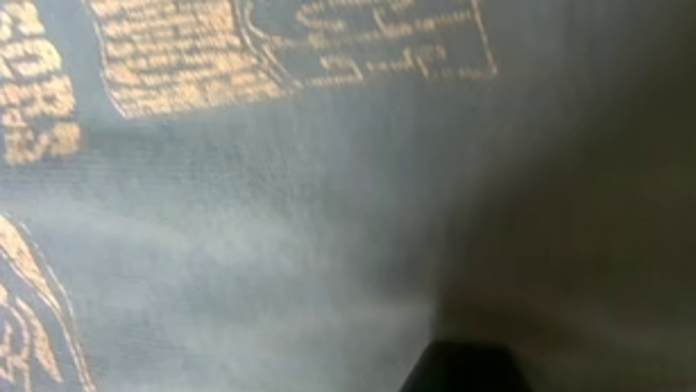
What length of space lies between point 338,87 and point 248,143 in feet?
0.051

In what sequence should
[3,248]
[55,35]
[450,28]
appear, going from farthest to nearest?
[3,248] > [55,35] > [450,28]

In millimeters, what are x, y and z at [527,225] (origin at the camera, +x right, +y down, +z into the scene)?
(20, 3, 82)

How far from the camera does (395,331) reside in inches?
3.89

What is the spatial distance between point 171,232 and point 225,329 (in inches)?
0.67

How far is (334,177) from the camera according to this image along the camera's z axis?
3.54 inches

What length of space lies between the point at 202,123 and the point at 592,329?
53 mm

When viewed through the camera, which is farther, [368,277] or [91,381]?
[91,381]

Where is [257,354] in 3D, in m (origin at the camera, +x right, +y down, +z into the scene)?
(-0.012, 0.022, 0.112)

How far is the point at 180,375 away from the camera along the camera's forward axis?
0.121 meters

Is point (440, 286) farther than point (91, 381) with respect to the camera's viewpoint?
No

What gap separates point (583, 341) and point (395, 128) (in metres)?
0.034

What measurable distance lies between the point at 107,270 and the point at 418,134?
5.6 centimetres

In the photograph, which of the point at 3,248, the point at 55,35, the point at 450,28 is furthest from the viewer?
the point at 3,248

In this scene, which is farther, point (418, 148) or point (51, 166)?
point (51, 166)

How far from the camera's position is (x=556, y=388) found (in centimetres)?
9.3

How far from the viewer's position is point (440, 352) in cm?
9.0

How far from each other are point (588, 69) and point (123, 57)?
0.056m

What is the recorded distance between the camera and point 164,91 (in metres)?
0.094

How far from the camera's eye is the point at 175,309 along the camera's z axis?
113mm

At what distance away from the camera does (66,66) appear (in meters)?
0.098

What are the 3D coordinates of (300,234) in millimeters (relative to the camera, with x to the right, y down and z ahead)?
(-6, 5, 97)

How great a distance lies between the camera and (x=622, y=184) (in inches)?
2.95
